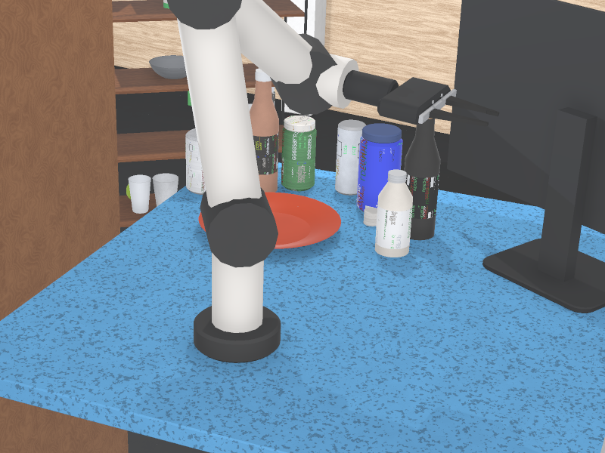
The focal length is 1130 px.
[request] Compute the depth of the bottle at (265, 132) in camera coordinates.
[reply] The depth is 2.06 meters.
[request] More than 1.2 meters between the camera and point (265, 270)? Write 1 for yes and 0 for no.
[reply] 1
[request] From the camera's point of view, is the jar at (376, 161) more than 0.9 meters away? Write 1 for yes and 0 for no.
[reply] 1
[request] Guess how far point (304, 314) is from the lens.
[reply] I'd estimate 1.68 meters.
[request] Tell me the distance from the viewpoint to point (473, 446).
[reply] 1.39 meters, roughly.
